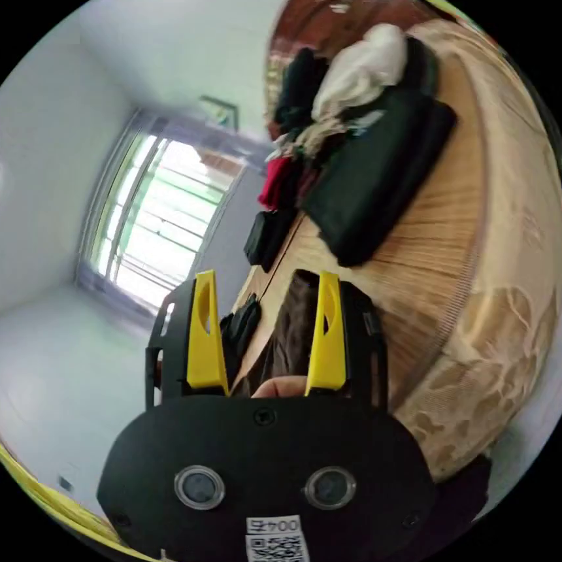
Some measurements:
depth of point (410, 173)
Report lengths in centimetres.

20.7 cm

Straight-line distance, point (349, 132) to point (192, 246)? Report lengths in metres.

2.280 m

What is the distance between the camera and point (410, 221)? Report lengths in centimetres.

22.2 cm

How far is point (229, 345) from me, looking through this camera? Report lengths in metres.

0.781 m

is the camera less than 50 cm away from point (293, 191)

no

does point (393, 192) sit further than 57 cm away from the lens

no

